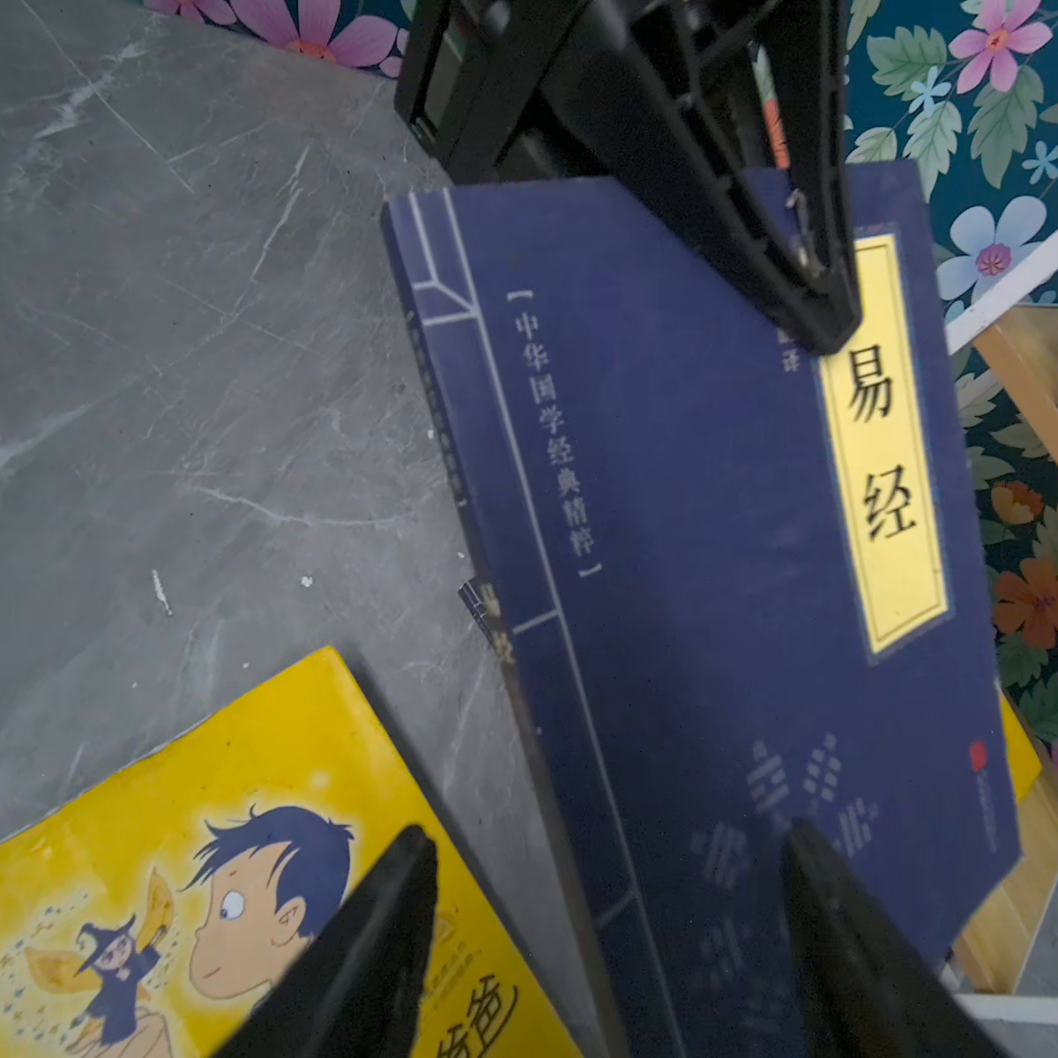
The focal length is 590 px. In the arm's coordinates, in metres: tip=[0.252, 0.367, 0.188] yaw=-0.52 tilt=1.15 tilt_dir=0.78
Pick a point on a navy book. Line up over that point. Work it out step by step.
Navy book: at (718, 494)
Where the gripper would land: (579, 854)
Error right in the image ≈ 0.017 m
Error up in the image ≈ 0.059 m
Image right, in the arm's axes = (cos(yaw), sin(yaw)) = (cos(-0.52), sin(-0.52)) = (0.868, -0.497)
Image up, in the arm's axes = (-sin(yaw), cos(yaw)) = (0.497, 0.868)
Move = error right × image right + error up × image up = 0.017 × (0.868, -0.497) + 0.059 × (0.497, 0.868) = (0.044, 0.043) m
Goal = tip + move = (0.252, 0.367) + (0.044, 0.043) = (0.296, 0.410) m
Length of the move = √(0.044² + 0.043²) = 0.062 m
Lined up before the move (within 0.02 m)? 0.062 ≥ 0.02, so no
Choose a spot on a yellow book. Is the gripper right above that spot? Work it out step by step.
Yellow book: at (108, 938)
Where the gripper would land: (579, 854)
Error right in the image ≈ -0.069 m
Error up in the image ≈ -0.008 m
Image right, in the arm's axes = (cos(yaw), sin(yaw)) = (cos(-0.52), sin(-0.52)) = (0.868, -0.497)
Image up, in the arm's axes = (-sin(yaw), cos(yaw)) = (0.497, 0.868)
Move = error right × image right + error up × image up = -0.069 × (0.868, -0.497) + (-0.008) × (0.497, 0.868) = (-0.064, 0.027) m
Goal = tip + move = (0.252, 0.367) + (-0.064, 0.027) = (0.188, 0.394) m
Length of the move = √((-0.064)² + 0.027²) = 0.069 m
Lined up (within 0.02 m)? 0.069 ≥ 0.02, so no
